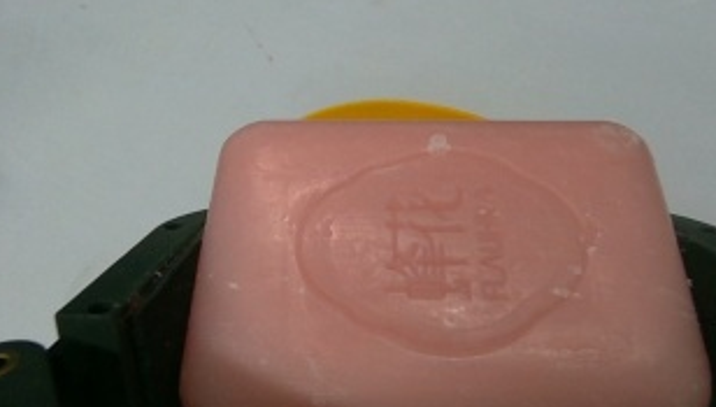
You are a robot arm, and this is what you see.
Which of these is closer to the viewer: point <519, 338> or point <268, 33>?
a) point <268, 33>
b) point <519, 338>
b)
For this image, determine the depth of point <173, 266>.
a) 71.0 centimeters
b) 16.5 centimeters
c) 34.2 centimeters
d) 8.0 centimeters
d)
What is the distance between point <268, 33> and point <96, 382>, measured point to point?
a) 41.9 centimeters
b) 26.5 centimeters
b)
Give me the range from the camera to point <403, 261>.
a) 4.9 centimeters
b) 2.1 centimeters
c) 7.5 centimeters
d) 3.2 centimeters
c)
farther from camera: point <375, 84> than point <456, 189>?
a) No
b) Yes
b)
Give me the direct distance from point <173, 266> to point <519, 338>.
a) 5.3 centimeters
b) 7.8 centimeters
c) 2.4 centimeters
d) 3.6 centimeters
a)
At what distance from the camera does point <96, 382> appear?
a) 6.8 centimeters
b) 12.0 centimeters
a)
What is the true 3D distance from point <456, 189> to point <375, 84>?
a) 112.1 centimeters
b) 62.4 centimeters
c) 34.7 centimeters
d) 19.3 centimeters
d)
